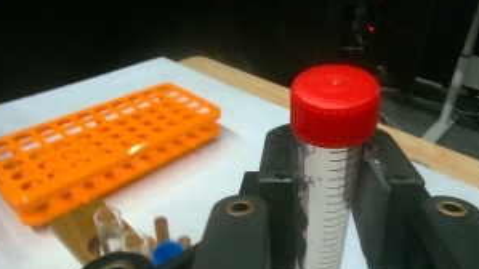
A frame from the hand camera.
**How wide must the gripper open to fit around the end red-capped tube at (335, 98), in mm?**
18 millimetres

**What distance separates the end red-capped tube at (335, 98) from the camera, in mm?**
67 millimetres

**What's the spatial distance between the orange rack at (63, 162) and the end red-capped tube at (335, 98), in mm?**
372 millimetres

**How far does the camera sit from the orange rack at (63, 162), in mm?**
350 millimetres

